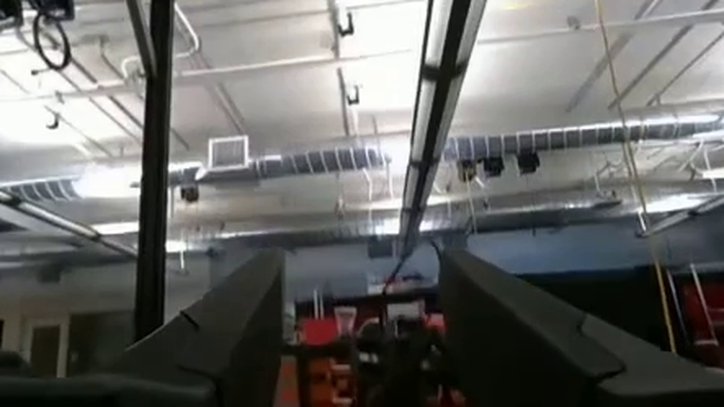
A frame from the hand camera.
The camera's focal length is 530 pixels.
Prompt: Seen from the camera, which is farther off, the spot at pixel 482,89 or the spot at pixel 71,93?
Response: The spot at pixel 482,89

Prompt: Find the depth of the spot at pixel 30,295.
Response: 496 centimeters

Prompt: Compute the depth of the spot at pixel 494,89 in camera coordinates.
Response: 390 centimeters

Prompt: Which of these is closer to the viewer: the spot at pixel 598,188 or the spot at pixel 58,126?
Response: The spot at pixel 58,126

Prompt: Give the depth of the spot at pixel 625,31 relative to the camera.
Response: 344 centimeters

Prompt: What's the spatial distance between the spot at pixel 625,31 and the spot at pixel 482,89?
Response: 94 centimeters

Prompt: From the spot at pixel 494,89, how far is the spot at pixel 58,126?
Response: 319 centimeters

